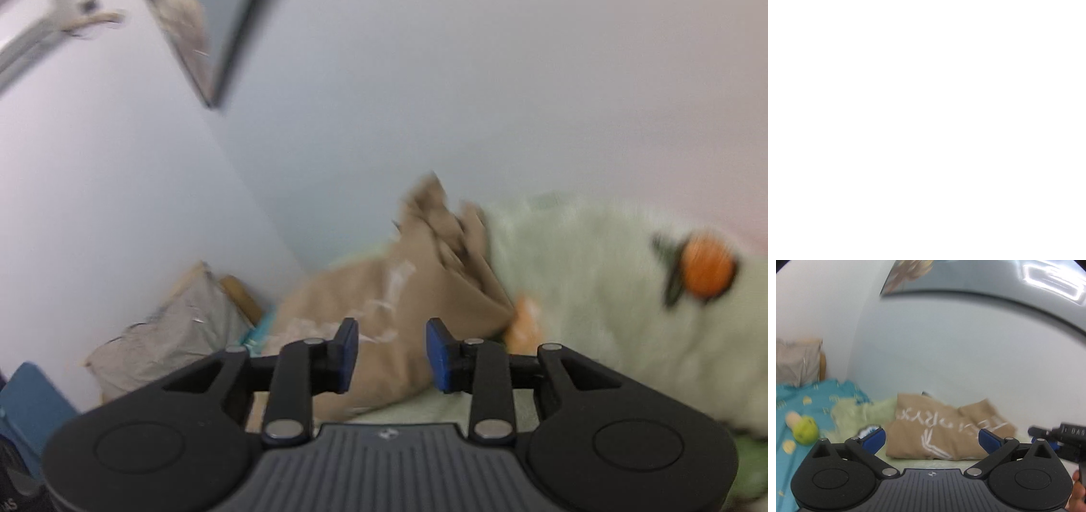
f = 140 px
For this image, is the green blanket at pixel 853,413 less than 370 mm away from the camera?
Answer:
Yes
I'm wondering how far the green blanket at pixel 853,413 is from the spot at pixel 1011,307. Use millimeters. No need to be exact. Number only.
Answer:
573
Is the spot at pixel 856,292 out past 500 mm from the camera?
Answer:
Yes
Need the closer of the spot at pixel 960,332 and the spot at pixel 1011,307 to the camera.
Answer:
spot at pixel 1011,307
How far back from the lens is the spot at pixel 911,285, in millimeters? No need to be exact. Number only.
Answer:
631
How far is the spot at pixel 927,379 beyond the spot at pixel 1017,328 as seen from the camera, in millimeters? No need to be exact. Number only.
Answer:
235
